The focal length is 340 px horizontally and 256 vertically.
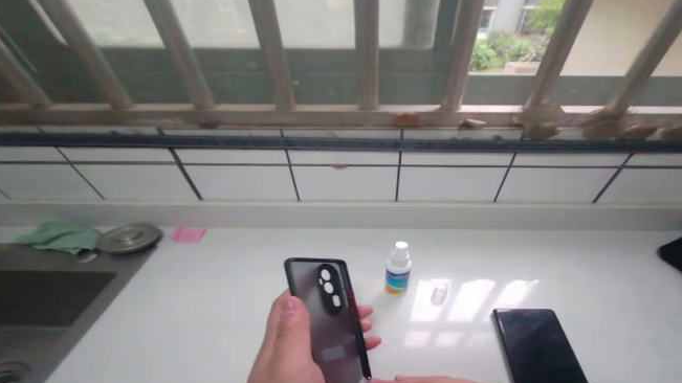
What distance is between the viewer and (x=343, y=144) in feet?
1.514

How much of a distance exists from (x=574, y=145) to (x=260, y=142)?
0.398 m

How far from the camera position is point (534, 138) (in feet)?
1.414

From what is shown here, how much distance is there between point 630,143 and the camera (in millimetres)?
424

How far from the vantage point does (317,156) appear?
481 millimetres

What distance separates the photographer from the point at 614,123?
1.351 feet

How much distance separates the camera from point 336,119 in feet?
1.488

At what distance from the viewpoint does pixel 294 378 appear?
0.177 meters

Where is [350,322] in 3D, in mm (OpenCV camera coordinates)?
(7, 155, 272)

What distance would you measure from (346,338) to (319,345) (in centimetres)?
3.5

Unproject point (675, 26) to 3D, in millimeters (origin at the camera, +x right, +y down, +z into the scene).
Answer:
(330, -211, 364)

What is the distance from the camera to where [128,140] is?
493 mm

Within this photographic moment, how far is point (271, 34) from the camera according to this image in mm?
417

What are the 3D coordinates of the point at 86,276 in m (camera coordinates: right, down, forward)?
(-0.361, 0.165, 0.489)
